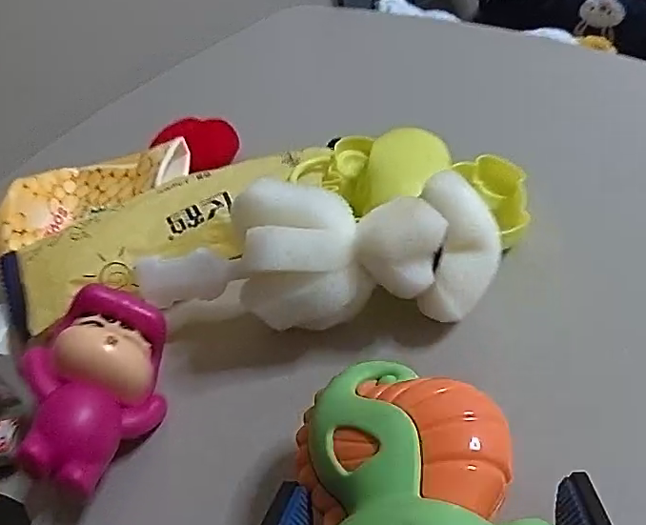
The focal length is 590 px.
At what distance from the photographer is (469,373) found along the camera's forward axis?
6.24 inches

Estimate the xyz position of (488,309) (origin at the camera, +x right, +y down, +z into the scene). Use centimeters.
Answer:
(5.1, 1.4, 17.5)

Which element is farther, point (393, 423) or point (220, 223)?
point (220, 223)

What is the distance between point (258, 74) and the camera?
380mm

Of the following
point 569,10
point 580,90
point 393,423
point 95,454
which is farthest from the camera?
point 569,10

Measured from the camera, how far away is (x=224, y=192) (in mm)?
210

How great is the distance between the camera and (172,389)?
18.4cm

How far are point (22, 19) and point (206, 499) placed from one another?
1.201 feet

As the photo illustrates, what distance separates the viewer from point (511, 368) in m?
0.156

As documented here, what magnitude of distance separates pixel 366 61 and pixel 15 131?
10.11 inches

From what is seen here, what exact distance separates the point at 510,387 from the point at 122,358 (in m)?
0.109

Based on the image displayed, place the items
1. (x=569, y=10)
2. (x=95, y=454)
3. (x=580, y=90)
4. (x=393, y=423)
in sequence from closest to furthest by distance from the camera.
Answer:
(x=393, y=423), (x=95, y=454), (x=580, y=90), (x=569, y=10)

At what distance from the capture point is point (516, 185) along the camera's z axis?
19.9 cm

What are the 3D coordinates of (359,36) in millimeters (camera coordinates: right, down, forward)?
(20, -159, 391)

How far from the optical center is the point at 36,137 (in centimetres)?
39.9

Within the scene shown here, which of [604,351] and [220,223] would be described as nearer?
[604,351]

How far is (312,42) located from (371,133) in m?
0.167

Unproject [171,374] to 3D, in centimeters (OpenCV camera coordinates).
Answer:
(-5.2, 3.6, 18.9)

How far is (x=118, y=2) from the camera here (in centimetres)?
39.8

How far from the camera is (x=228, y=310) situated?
206 millimetres

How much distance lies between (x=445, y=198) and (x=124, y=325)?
0.332 ft

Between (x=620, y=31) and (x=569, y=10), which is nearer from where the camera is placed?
(x=620, y=31)

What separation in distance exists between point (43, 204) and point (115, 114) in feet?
0.609
